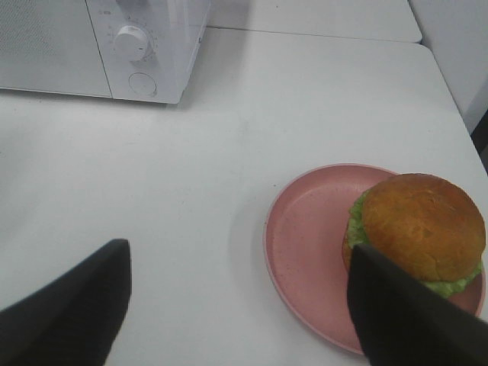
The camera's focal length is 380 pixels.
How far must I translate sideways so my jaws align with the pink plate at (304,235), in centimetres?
Right 7 centimetres.

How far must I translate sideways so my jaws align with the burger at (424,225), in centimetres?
Right 14 centimetres.

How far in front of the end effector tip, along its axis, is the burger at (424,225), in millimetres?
Roughly 159 millimetres.

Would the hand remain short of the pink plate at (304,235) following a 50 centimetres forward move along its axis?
No.

